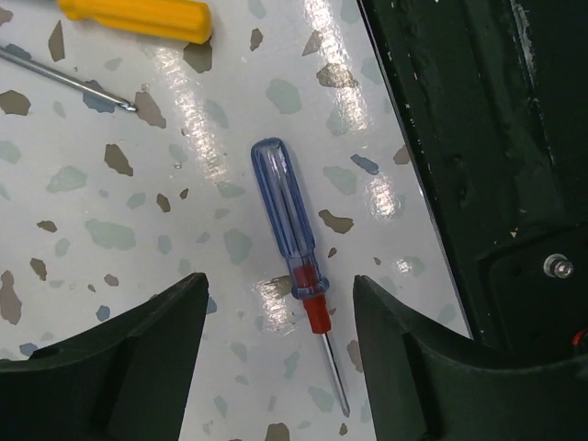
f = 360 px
(1) Suppose a hand presses on the camera-view left side of the handle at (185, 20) and shoves it sideways; will the handle go toward the gripper or away from the gripper?
Solution: toward the gripper
(2) A vertical line starts at the photo's centre and slides sideways. To reach a side edge without ever crossing the handle, which way should it slide, left or right?
Solution: right
